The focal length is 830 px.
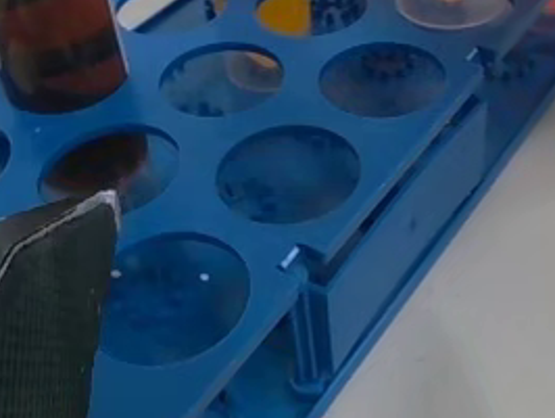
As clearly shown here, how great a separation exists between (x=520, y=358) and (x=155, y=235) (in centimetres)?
8.4

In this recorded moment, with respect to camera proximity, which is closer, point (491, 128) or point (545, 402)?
point (545, 402)

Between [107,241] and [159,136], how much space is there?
0.081 m

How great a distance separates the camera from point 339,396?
0.580ft

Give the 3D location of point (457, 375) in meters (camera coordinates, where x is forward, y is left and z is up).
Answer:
(0.177, -0.039, -0.035)

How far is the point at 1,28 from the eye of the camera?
16.7 centimetres

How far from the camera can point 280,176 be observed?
0.552 feet

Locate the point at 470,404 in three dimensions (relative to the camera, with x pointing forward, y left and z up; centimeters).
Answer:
(17.2, -4.0, -4.0)

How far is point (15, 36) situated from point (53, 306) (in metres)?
0.102

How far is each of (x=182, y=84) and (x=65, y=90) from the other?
2.7cm

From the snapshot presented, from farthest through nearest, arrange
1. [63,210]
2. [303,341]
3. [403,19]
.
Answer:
1. [403,19]
2. [303,341]
3. [63,210]

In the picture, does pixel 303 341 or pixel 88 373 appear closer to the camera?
pixel 88 373

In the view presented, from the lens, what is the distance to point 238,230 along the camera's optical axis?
5.89 inches

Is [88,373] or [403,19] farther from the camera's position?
[403,19]

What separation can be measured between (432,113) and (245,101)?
4.4 centimetres

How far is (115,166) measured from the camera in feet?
0.599

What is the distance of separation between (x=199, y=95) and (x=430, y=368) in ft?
0.261

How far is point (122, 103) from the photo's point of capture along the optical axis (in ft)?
0.598

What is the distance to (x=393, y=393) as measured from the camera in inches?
6.92

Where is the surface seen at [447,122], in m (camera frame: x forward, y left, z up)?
(0.179, -0.037, 0.019)

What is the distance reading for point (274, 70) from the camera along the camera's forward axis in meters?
0.192

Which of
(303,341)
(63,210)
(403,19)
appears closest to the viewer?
(63,210)

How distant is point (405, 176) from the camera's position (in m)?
0.168
